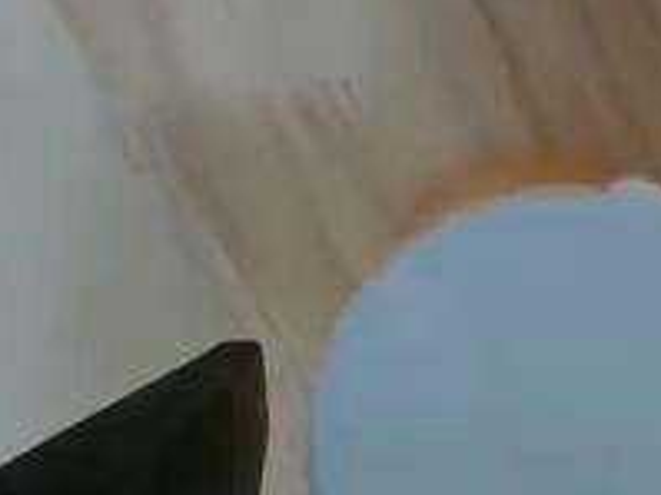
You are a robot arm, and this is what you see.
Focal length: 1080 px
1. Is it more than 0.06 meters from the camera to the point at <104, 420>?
yes
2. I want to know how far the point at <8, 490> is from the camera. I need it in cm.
Approximately 7.7 centimeters.
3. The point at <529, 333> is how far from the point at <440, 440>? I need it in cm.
About 1.2 centimeters, straight-line.
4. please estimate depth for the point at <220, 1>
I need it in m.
About 0.154 meters from the camera.
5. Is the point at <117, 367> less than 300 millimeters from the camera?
yes
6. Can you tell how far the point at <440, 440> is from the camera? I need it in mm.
Roughly 92 millimeters from the viewpoint.
